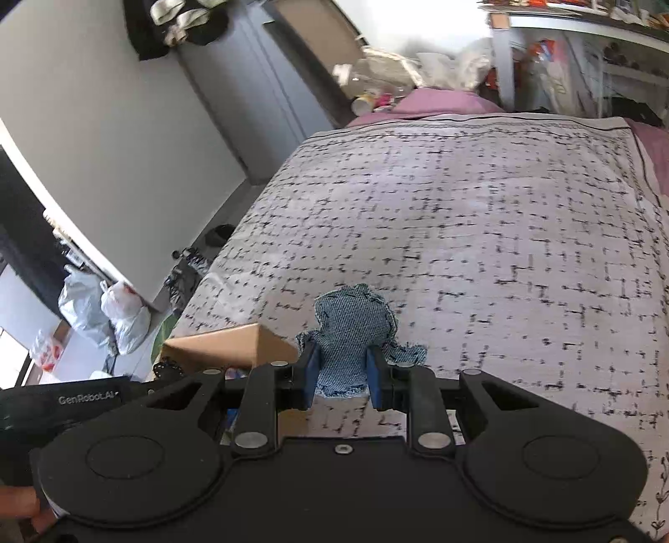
Input: Tell me: the surface at (552, 201) or the light blue denim stuffed toy at (353, 326), which is nearer the camera?
Output: The light blue denim stuffed toy at (353, 326)
Input: Which object, the surface at (345, 42) or the surface at (521, 116), has more distance to the camera?
Output: The surface at (345, 42)
Input: Do you think the surface at (567, 192) or the surface at (261, 106) is closer to the camera?
Output: The surface at (567, 192)
